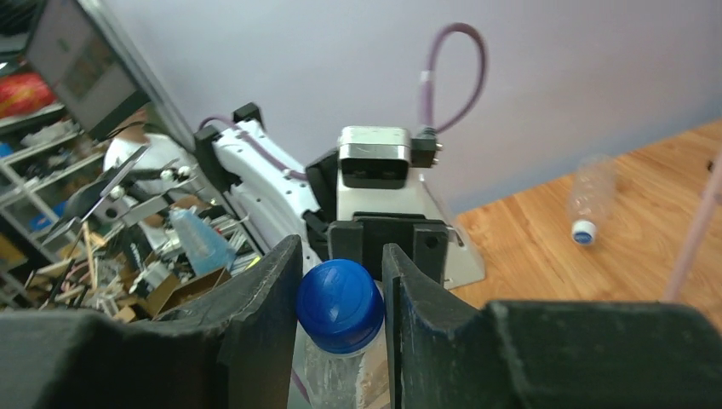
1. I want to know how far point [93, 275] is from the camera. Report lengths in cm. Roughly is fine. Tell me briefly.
Point [93, 275] sits 297 cm from the camera.
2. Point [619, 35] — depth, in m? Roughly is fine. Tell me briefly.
The camera sees point [619, 35] at a depth of 0.66 m.
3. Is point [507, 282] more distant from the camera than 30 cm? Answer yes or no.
yes
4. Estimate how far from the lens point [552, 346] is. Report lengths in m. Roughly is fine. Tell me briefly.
In camera coordinates, point [552, 346] has a depth of 0.03 m.
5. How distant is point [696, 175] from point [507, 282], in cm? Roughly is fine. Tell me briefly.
A straight line from point [507, 282] to point [696, 175] would be 36 cm long.
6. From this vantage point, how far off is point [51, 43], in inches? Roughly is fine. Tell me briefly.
From where the picture was taken, point [51, 43] is about 25 in away.
